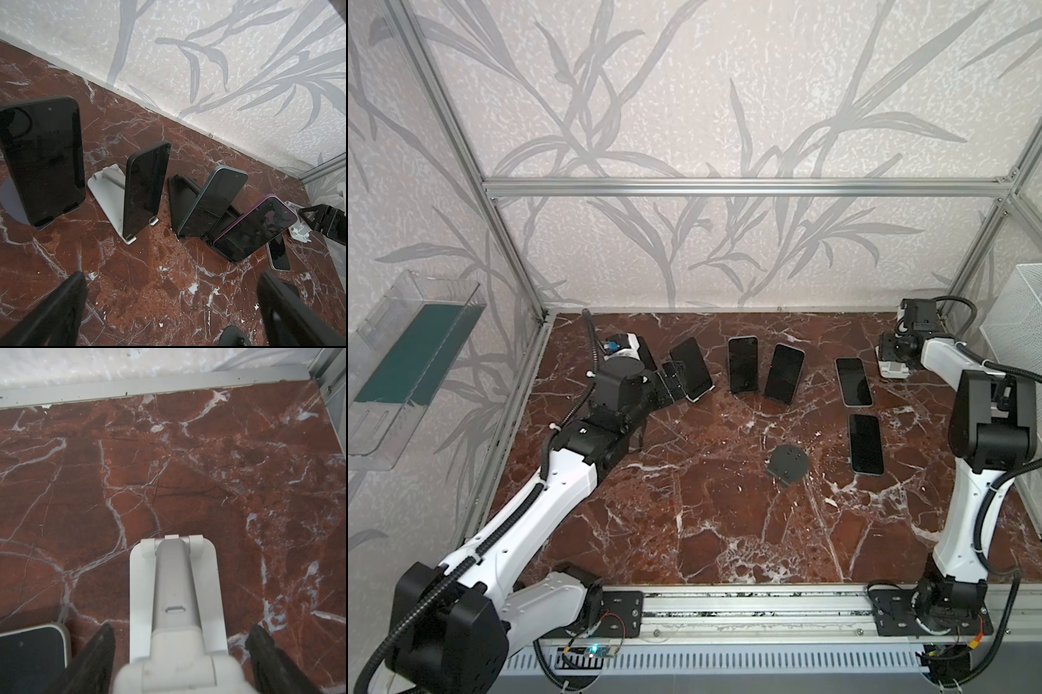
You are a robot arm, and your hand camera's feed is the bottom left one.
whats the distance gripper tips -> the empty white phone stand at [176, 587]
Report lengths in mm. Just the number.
21

